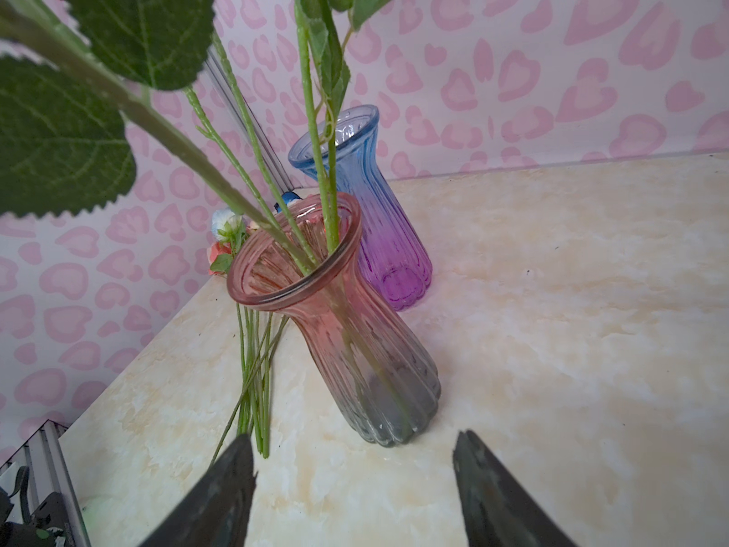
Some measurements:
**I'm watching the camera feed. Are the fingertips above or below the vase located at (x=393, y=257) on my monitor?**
The fingertips appear below the vase located at (x=393, y=257) in the photo.

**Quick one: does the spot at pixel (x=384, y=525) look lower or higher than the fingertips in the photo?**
In the photo, the spot at pixel (x=384, y=525) appears lower than the fingertips.

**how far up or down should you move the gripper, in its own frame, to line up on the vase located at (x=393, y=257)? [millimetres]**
The gripper's vertical error to the vase located at (x=393, y=257), expressed in its own frame, is 63 mm down.

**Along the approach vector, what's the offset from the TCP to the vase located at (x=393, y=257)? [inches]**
Ignoring sideways offset, the vase located at (x=393, y=257) is ahead of the fingertips along the gripper's axis by 11.2 in.

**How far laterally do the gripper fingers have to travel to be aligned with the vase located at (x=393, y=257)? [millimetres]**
The sideways correction needed to align the end effector with the vase located at (x=393, y=257) is 48 mm right.

